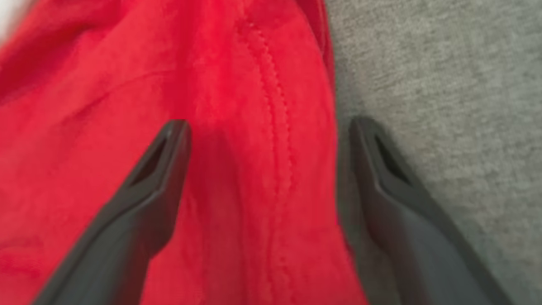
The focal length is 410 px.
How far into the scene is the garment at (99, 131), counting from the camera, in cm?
~12.0 centimetres

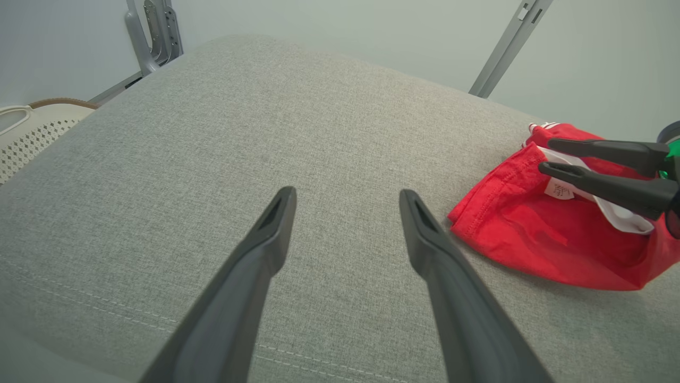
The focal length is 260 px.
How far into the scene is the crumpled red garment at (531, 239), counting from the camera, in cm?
~22.8 centimetres

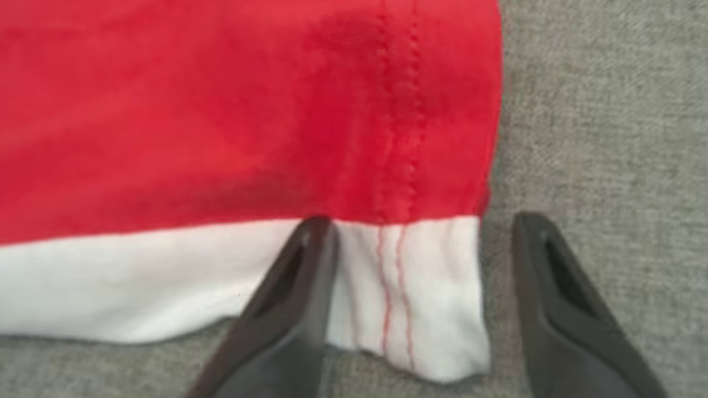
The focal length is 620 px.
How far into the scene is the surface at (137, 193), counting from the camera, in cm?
~10.5 centimetres

